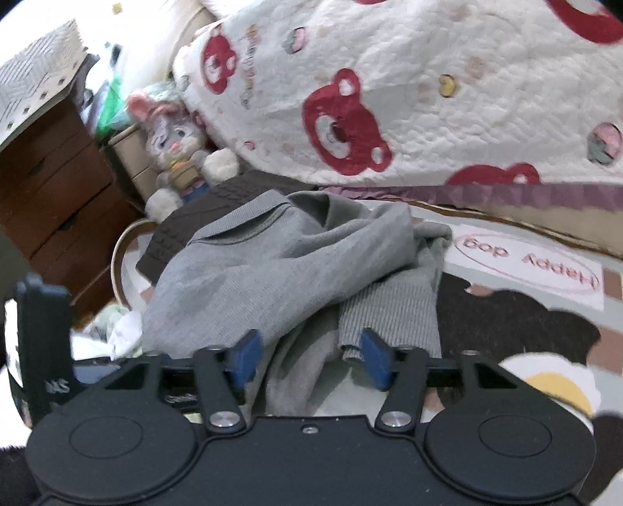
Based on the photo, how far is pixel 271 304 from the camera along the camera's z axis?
0.303 meters

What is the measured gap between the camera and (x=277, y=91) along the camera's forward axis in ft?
2.033

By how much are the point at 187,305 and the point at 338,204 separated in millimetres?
283

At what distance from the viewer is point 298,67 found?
0.537 metres

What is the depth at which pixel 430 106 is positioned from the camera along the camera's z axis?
0.422m

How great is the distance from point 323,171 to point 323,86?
0.231 metres

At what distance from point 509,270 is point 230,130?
0.836 meters

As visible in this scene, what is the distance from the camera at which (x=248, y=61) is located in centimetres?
61.6

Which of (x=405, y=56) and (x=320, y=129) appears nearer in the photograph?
(x=405, y=56)

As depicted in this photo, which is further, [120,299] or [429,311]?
[120,299]

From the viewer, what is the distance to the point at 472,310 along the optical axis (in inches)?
14.06

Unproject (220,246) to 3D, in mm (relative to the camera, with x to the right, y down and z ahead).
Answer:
(-133, -40, 422)

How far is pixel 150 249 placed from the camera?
0.541 m

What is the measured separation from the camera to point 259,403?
1.070 feet

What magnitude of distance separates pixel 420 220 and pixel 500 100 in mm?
280

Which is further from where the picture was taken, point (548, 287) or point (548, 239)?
point (548, 239)

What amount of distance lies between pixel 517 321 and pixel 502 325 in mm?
25

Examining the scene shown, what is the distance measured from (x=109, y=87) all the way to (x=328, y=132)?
2.523ft

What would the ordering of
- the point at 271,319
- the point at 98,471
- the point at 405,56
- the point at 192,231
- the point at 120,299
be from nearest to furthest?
the point at 98,471, the point at 271,319, the point at 405,56, the point at 192,231, the point at 120,299

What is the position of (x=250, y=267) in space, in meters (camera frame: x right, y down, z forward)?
(-0.071, -0.007, 0.350)

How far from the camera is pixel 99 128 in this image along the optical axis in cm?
67.8

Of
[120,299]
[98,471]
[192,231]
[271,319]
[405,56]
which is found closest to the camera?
[98,471]

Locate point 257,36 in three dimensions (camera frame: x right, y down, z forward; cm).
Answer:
(-13.1, -60.3, 55.4)
